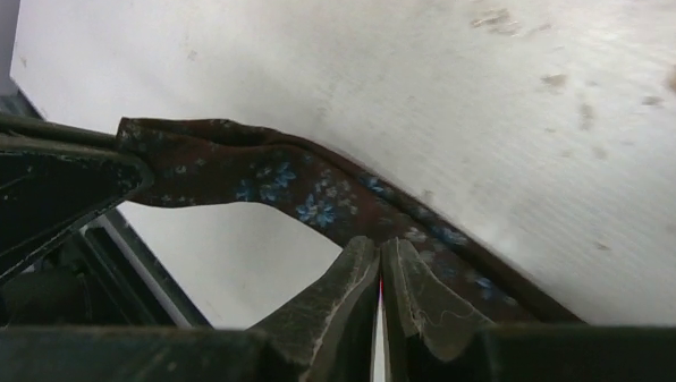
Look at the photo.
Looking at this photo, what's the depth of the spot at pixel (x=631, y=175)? approx. 15.2 cm
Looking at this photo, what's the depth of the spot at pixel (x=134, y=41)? approx. 35.8 cm
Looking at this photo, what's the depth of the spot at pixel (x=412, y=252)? approx. 12.6 cm
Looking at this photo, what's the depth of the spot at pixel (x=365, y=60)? approx. 22.4 cm
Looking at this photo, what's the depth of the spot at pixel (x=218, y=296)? approx. 30.8 cm
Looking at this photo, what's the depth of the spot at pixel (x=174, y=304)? approx. 35.4 cm
